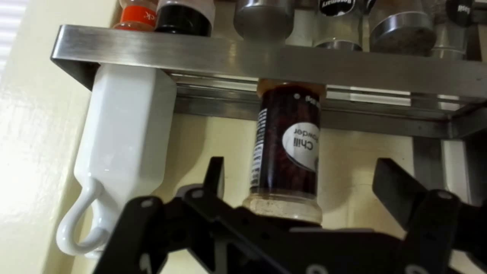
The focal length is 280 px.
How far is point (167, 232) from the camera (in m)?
0.112
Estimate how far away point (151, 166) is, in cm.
19.9
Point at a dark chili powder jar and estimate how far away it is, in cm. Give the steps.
Pixel: (290, 144)
Edges: (281, 218), (298, 83)
Size in pixels = √((298 - 281)² + (218 - 83)²) = 136 px
Physical size ≈ 8.3 cm
Distance = focal length × physical size / size in pixels = 280 × 8.3 / 136 = 17.1 cm
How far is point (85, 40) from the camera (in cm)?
17.7
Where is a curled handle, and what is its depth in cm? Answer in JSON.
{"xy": [66, 228], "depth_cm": 16.1}
